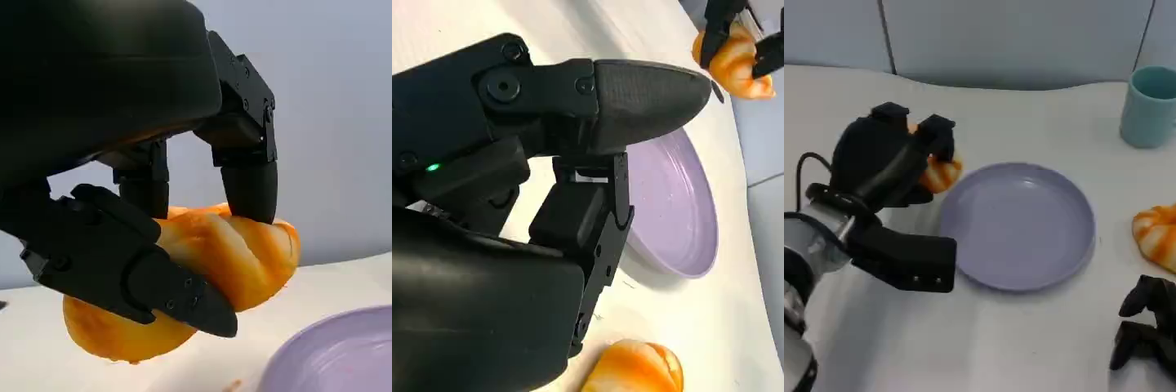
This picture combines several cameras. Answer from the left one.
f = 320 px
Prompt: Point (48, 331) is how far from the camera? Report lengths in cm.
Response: 34 cm from the camera.

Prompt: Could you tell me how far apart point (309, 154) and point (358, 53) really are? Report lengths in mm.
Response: The distance is about 140 mm.

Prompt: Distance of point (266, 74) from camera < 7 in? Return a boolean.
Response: False

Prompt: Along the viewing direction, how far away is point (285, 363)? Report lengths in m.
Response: Looks like 0.19 m.

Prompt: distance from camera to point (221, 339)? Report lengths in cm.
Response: It's roughly 27 cm from the lens.

